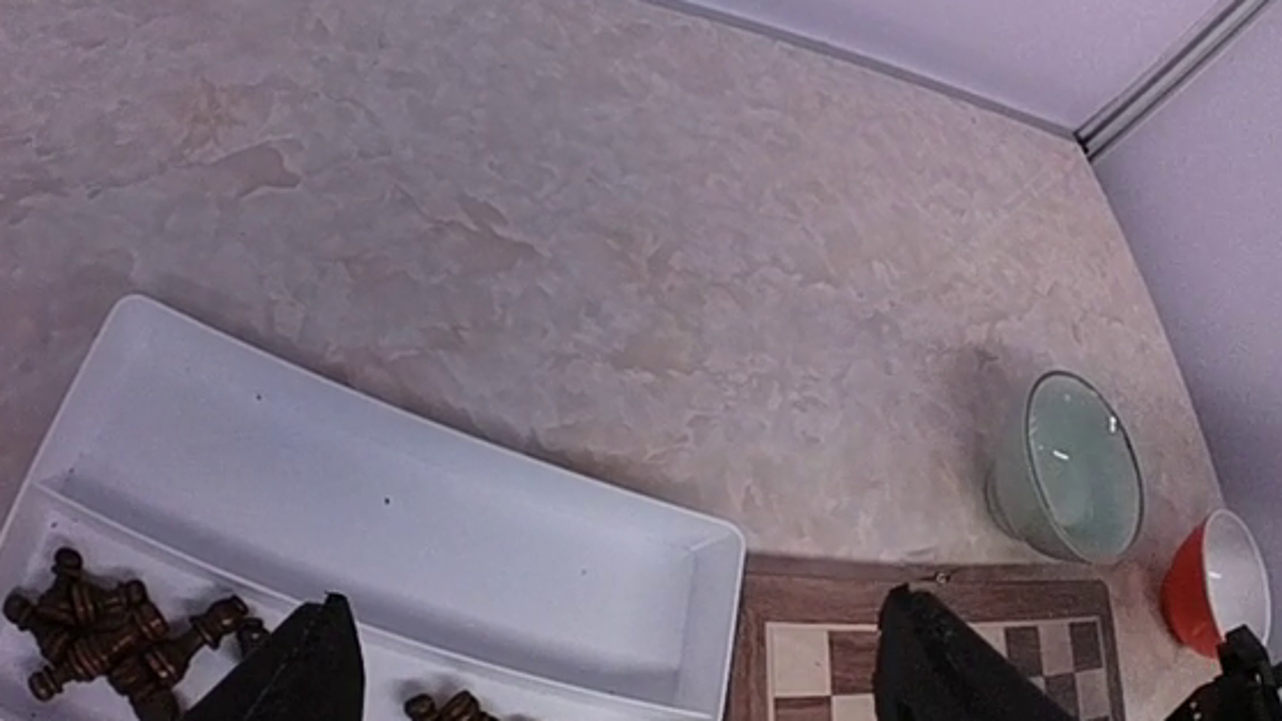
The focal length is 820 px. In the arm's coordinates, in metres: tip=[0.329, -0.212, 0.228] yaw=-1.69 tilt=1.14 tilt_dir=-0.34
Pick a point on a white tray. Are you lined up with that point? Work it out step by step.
White tray: at (205, 468)
Where the gripper would land if it went straight down: (361, 706)
Gap right in the picture ≈ -0.069 m
Gap up in the picture ≈ 0.081 m
Picture right, in the arm's axes = (cos(yaw), sin(yaw)) = (cos(-1.69), sin(-1.69)) = (-0.119, -0.993)
Picture up, in the arm's axes = (-sin(yaw), cos(yaw)) = (0.993, -0.119)
Move = gap right × picture right + gap up × picture up = -0.069 × (-0.119, -0.993) + 0.081 × (0.993, -0.119) = (0.089, 0.059) m
Target = tip + move = (0.329, -0.212) + (0.089, 0.059) = (0.418, -0.153) m
Distance to move = √(0.089² + 0.059²) = 0.107 m
Lined up (within 0.02 m)? 0.107 ≥ 0.02, so no
